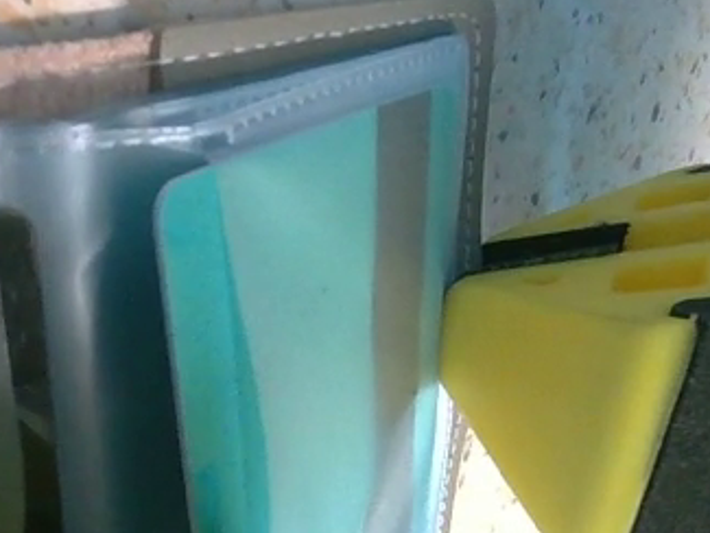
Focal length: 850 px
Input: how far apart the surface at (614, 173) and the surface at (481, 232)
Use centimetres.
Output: Around 5.5 cm
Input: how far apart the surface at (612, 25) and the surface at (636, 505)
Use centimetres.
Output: Around 8.8 cm
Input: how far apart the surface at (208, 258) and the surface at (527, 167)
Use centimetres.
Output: Around 8.2 cm
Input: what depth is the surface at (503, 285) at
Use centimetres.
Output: Around 11.0 cm
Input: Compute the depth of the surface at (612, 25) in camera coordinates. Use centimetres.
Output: Around 15.4 cm
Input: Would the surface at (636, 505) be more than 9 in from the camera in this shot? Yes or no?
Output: No
